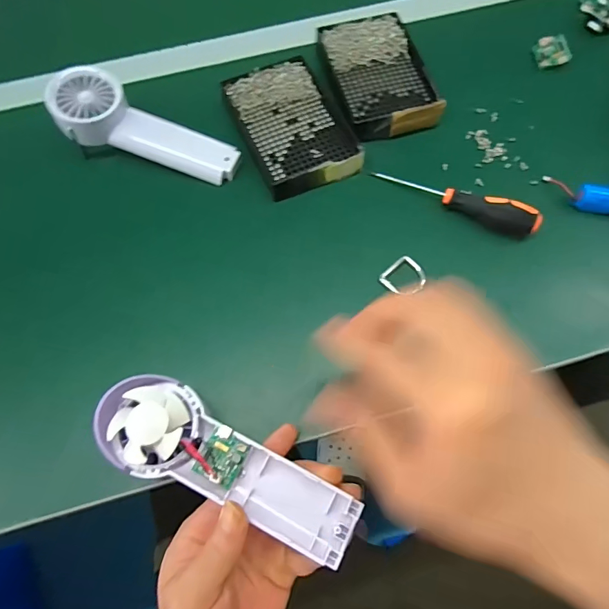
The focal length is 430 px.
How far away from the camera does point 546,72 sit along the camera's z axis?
44.1 centimetres

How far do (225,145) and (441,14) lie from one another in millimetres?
295

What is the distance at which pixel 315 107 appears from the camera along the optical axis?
16.25 inches

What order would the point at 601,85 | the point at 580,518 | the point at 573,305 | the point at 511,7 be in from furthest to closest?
the point at 511,7 > the point at 601,85 > the point at 573,305 > the point at 580,518

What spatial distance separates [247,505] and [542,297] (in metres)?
0.306

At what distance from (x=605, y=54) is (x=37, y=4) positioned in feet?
3.345

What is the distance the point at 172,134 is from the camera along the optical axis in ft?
1.302

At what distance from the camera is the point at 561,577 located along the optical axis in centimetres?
18.3

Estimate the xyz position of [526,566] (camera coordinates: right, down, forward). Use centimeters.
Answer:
(9.7, 11.5, 18.8)

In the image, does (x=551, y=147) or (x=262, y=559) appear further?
(x=551, y=147)

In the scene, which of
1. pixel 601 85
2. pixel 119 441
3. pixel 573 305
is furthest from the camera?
pixel 601 85

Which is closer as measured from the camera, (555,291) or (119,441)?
(119,441)

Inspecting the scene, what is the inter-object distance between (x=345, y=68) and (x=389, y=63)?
0.148ft

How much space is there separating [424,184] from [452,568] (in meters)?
0.356

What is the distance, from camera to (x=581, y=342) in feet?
1.258

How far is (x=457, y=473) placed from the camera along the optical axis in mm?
176

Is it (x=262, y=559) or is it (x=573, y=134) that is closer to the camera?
(x=262, y=559)

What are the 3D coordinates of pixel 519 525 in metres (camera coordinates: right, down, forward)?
(0.091, 0.094, 0.182)

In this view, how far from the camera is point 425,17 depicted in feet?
1.553

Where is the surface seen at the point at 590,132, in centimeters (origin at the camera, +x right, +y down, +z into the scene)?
(27.0, -16.3, 40.4)

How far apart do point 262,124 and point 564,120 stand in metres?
0.291

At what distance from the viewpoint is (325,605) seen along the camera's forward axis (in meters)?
0.391

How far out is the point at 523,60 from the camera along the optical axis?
451 mm
